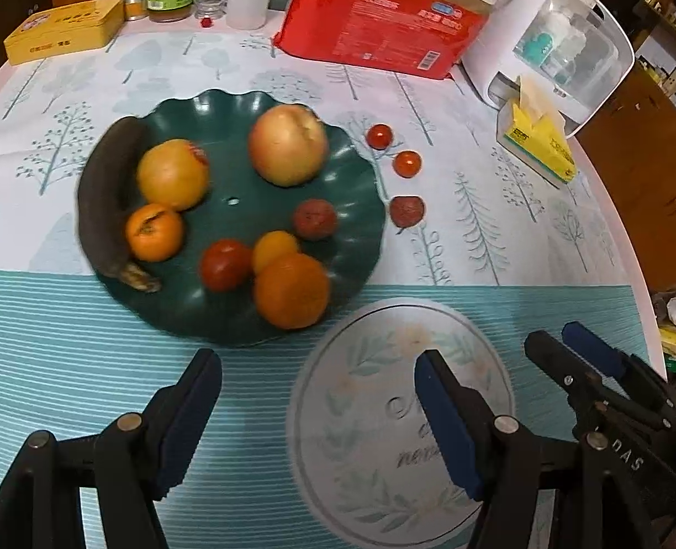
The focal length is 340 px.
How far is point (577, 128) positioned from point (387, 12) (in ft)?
1.447

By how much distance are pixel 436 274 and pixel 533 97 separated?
1.152 ft

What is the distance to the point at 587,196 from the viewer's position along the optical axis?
0.491 meters

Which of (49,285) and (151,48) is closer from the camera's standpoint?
(49,285)

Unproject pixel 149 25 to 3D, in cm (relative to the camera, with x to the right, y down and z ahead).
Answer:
(-27.4, -37.3, 34.6)

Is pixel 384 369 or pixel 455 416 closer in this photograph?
pixel 455 416

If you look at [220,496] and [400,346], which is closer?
[220,496]

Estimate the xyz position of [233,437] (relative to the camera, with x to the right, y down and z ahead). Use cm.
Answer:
(-6.4, 10.4, 19.0)

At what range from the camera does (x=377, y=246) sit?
25.5 cm

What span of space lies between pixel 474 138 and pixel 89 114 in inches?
18.84

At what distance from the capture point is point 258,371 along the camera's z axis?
0.214 m

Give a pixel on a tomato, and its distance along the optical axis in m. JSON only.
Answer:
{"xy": [225, 265], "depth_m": 0.206}

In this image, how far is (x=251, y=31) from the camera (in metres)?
0.392

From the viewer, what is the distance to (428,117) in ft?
1.334

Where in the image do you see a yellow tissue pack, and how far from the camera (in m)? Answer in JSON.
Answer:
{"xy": [537, 137], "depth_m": 0.404}

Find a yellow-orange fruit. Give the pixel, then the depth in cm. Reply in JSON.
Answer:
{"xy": [173, 174], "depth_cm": 20.1}

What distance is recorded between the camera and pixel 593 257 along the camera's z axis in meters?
0.412

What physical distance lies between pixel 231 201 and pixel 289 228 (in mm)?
52

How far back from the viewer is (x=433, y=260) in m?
0.300

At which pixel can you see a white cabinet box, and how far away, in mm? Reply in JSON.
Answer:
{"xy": [554, 43], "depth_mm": 409}

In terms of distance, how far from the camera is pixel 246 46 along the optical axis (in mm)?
369

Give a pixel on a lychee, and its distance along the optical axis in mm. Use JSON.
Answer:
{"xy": [407, 210], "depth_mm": 283}

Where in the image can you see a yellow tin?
(65,31)
